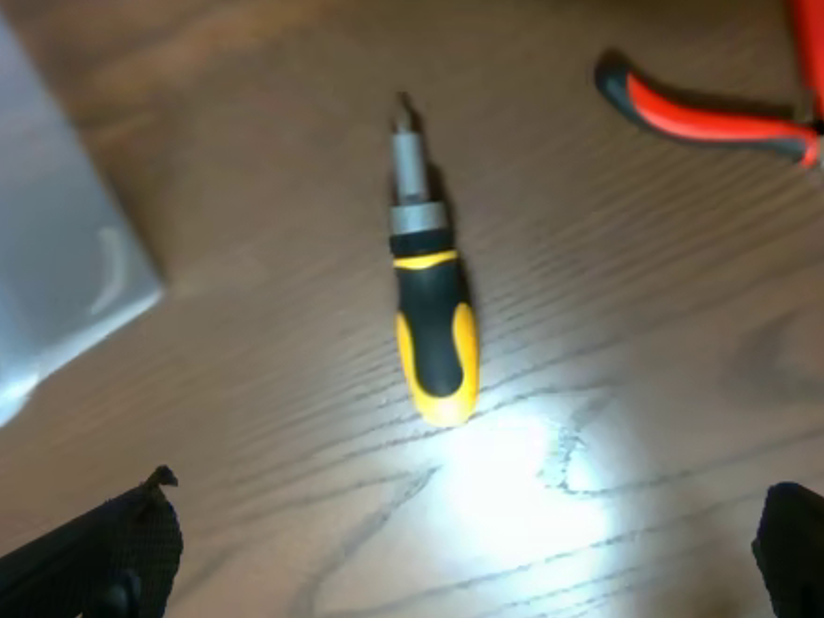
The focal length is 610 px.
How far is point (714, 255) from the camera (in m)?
0.235
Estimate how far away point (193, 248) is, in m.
0.246
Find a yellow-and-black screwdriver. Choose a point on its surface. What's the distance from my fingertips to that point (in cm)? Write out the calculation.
Where the fingertips would meet: pixel (461, 535), depth ≈ 9.5 cm
Yellow-and-black screwdriver: pixel (427, 298), depth ≈ 21.7 cm
Ahead = object depth - fingertip depth = 21.7 - 9.5 = 12.2 cm
Right of the fingertips ≈ -1.2 cm
Down from the fingertips ≈ -4.0 cm
Total distance = sqrt(ahead^2 + right^2 + down^2) = sqrt(12.2^2 + (-1.2)^2 + (-4.0)^2) = 12.9 cm
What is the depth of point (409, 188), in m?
0.218
